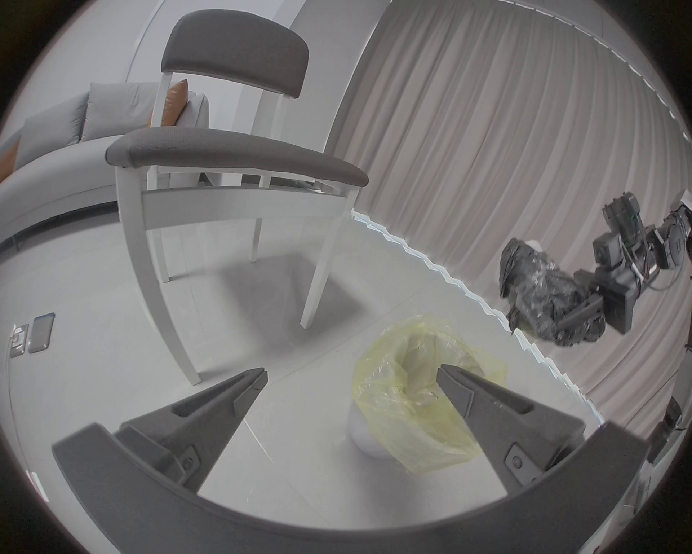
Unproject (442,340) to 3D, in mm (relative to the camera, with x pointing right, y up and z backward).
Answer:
(197, -130, -349)

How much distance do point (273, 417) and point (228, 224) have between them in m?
0.917

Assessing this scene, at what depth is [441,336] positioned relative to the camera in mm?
347

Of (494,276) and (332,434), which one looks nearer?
(332,434)

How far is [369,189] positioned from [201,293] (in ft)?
5.224

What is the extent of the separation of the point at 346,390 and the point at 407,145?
1.722m

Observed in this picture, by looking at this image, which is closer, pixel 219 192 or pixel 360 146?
pixel 219 192

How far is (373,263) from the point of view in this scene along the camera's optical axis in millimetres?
1064

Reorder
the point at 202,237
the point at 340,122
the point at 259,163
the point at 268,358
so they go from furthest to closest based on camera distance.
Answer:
the point at 340,122 > the point at 202,237 > the point at 268,358 > the point at 259,163

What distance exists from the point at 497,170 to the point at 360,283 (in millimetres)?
1240

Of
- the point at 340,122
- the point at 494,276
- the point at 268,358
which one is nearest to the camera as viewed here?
the point at 268,358

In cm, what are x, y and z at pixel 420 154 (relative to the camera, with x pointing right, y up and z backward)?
(60.5, 101.2, -129.9)

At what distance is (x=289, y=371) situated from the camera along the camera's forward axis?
1.379 feet

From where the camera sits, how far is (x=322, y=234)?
3.755ft

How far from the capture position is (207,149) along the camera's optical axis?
125 mm

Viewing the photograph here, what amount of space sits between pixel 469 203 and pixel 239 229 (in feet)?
4.805

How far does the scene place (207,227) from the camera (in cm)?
77.1

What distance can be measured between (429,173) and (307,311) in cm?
142.3

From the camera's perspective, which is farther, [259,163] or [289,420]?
[289,420]

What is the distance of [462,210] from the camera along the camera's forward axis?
1.171 metres

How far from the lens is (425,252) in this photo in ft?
4.786

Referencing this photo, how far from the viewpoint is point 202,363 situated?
34.3 cm

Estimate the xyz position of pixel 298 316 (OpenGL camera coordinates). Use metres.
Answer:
(-0.152, -0.124, -0.571)
